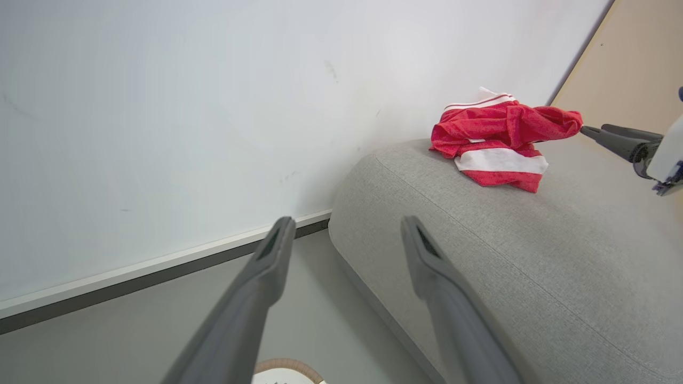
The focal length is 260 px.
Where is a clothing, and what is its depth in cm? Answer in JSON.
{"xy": [496, 139], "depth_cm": 43.7}
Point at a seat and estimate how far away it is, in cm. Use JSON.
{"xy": [479, 256], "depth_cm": 35.3}
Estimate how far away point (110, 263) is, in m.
0.448
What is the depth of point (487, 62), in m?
0.775
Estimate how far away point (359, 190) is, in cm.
49.6
